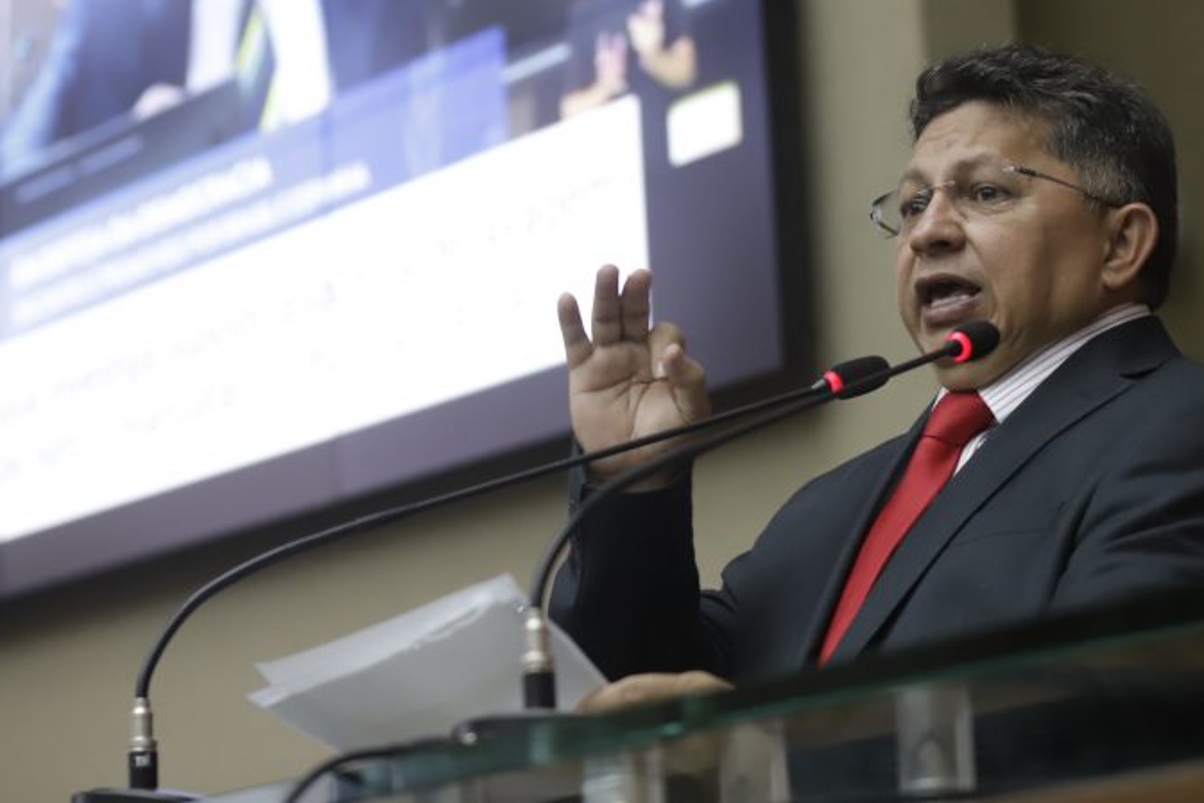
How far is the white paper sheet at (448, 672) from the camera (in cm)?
313.5
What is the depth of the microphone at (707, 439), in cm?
335.1
